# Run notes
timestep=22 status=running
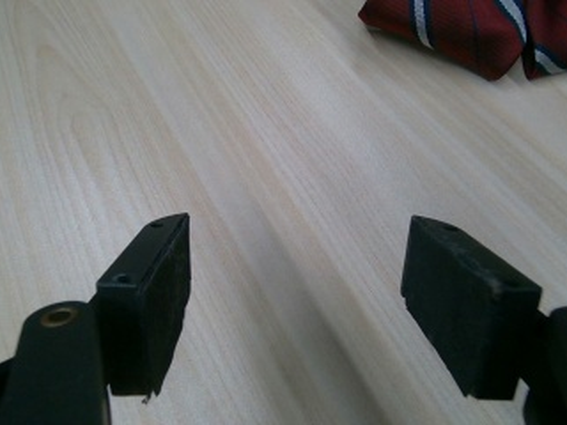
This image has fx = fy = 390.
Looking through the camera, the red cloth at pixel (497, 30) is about 6.0 inches away.
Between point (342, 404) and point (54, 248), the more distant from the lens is point (54, 248).
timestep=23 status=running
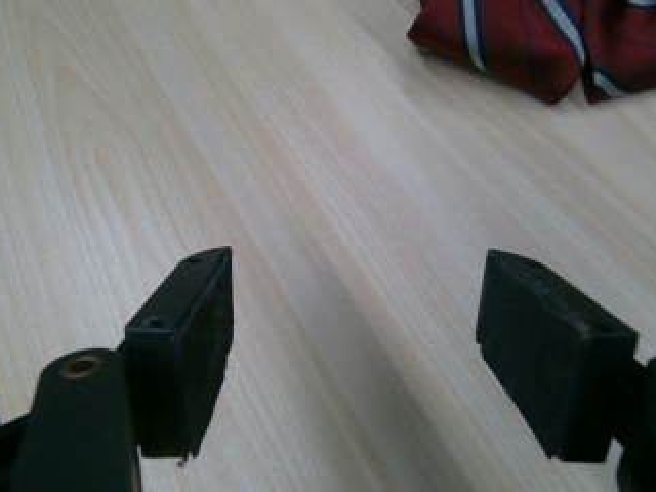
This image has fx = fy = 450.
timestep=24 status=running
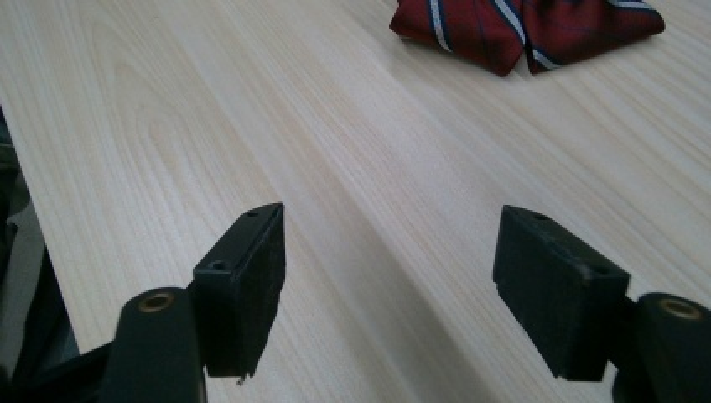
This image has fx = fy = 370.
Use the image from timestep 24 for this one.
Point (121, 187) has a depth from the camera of 7.3 inches.
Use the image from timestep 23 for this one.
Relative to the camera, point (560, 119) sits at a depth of 6.9 inches.
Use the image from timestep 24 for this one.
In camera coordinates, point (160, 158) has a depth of 7.4 inches.
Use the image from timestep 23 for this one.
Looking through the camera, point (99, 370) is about 2.6 inches away.
